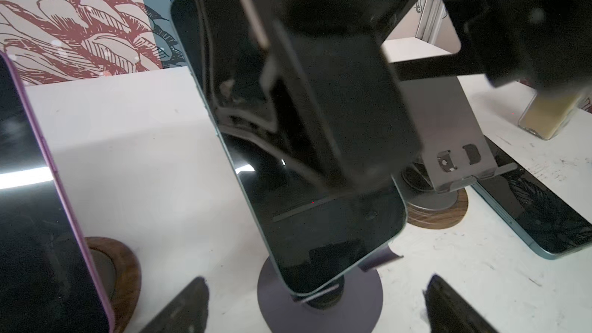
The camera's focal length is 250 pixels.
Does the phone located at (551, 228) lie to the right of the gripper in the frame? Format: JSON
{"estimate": true}
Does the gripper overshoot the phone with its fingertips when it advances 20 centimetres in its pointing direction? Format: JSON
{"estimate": true}
